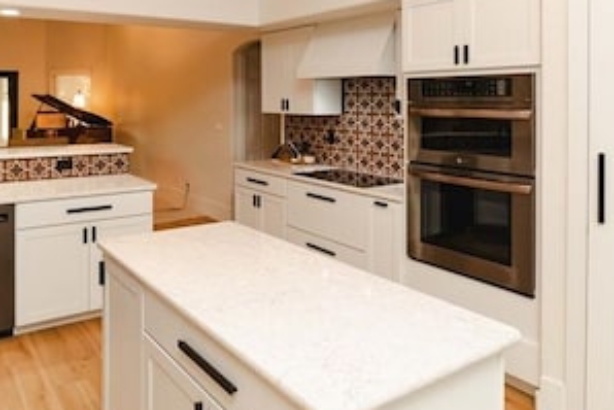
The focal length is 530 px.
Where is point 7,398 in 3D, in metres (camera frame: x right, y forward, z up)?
(-1.49, 2.57, -0.94)

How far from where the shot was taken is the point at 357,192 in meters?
3.65

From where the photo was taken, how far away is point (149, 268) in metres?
1.84

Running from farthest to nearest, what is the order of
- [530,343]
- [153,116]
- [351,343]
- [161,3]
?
[153,116] → [161,3] → [530,343] → [351,343]

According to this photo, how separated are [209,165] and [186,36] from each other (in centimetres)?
173

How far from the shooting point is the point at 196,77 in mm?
6345

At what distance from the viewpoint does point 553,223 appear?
2650 millimetres

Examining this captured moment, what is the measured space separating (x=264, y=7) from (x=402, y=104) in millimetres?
1438

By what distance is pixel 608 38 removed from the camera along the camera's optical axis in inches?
91.1

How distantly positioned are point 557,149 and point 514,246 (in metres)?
0.53

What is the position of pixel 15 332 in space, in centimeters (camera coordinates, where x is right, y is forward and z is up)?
(-184, 320, -79)

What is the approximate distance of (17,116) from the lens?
7.53 m

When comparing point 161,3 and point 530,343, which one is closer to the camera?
point 530,343

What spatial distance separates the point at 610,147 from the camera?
2.40 m

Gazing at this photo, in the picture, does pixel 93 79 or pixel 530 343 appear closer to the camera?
pixel 530 343

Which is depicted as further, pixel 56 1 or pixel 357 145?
pixel 357 145

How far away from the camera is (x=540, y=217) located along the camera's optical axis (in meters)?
2.71

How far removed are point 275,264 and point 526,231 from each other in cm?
141

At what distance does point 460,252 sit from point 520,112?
0.84 m

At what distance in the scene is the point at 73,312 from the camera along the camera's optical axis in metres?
3.38

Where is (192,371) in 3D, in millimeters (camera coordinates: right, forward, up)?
(-341, 1561, -465)

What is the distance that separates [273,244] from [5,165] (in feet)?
7.85

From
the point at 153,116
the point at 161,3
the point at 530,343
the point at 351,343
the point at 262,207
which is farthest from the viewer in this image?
the point at 153,116
